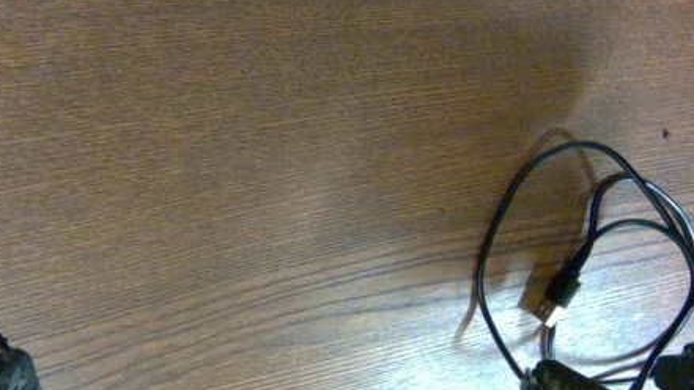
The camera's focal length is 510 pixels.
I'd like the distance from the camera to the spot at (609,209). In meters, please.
Roughly 0.295 m from the viewpoint.
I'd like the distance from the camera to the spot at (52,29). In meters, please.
Roughly 0.184 m from the viewpoint.
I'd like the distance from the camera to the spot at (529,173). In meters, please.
Roughly 0.272 m from the viewpoint.
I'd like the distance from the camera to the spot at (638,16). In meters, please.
Roughly 0.278 m from the viewpoint.
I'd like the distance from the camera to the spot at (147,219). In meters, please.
Roughly 0.208 m from the viewpoint.
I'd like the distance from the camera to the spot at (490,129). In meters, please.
Roughly 0.259 m from the viewpoint.
